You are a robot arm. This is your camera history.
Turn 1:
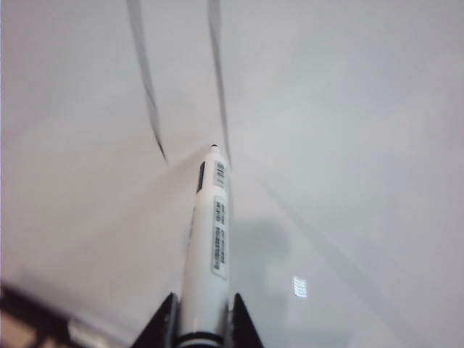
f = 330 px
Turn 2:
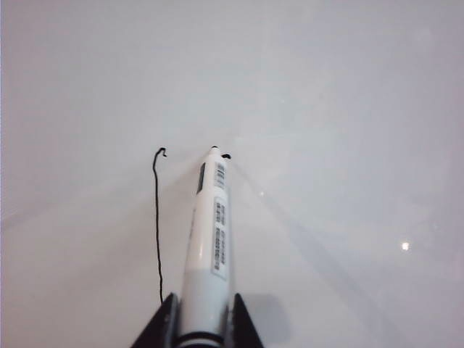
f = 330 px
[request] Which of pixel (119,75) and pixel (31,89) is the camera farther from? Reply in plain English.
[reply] My answer is pixel (31,89).
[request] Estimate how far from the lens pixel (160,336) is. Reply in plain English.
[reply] I'd say 8.0 cm.
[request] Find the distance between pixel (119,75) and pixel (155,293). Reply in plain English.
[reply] approx 18.1 cm
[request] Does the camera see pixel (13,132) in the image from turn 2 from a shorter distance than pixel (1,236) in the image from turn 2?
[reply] yes
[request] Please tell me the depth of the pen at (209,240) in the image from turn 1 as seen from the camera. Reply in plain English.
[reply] 11.8 cm or so.
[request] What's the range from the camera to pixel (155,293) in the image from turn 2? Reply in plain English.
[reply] Roughly 28.6 cm from the viewpoint.
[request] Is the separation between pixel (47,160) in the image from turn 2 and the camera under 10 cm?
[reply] no
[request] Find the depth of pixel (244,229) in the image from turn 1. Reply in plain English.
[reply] I'd estimate 26.2 cm.
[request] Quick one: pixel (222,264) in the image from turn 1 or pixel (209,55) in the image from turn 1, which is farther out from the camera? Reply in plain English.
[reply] The more distant is pixel (209,55) in the image from turn 1.
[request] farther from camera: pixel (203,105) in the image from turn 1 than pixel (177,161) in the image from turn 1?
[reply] no
